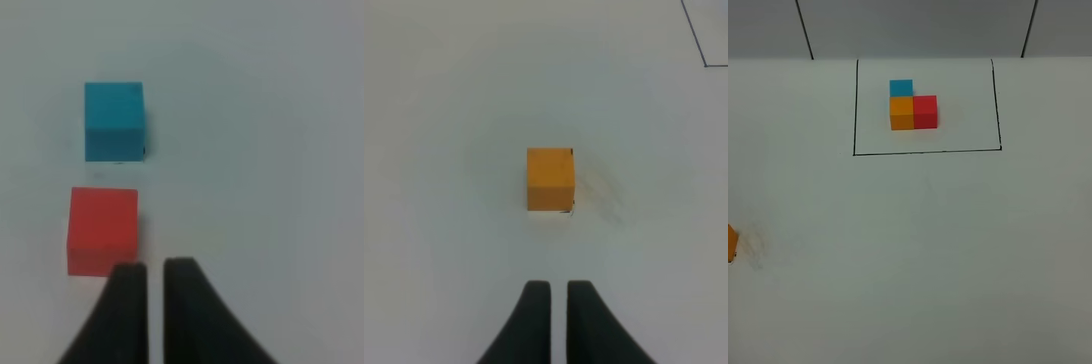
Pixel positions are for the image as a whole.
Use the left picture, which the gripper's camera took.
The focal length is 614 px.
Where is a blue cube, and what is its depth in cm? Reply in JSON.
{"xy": [115, 121], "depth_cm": 41.2}
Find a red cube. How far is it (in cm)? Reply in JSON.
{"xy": [103, 229], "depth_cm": 36.2}
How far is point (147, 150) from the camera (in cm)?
45.2
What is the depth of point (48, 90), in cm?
48.2
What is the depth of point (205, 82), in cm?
49.9
